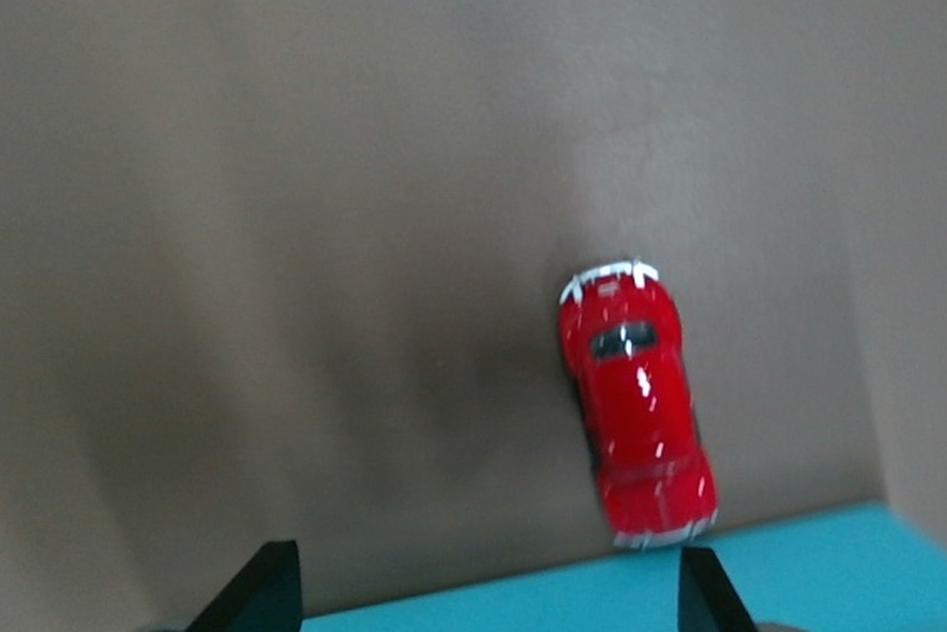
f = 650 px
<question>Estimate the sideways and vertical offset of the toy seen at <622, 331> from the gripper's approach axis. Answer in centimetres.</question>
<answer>4.2 cm to the right and 4.9 cm up</answer>
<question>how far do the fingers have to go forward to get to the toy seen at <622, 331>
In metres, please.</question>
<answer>about 0.080 m</answer>
